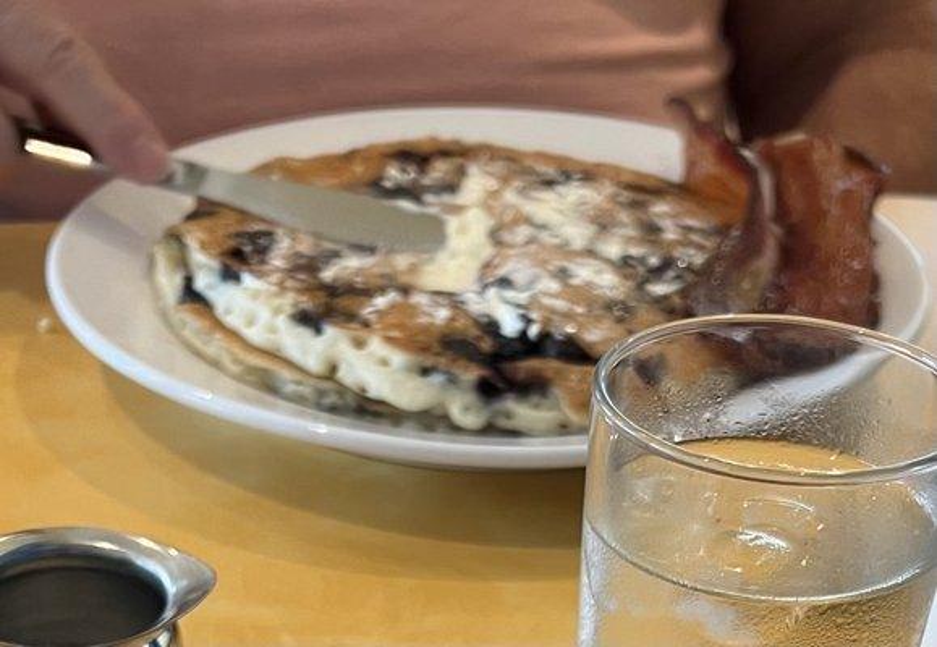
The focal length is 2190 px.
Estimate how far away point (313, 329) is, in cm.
63.2
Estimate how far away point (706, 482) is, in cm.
47.8
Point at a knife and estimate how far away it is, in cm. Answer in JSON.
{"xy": [266, 196], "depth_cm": 70.3}
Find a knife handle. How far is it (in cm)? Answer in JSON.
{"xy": [55, 146], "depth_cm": 71.8}
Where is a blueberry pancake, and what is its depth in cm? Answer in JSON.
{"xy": [450, 300], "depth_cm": 65.2}
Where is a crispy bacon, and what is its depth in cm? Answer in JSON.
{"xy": [787, 227], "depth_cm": 68.6}
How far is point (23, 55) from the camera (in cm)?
71.4
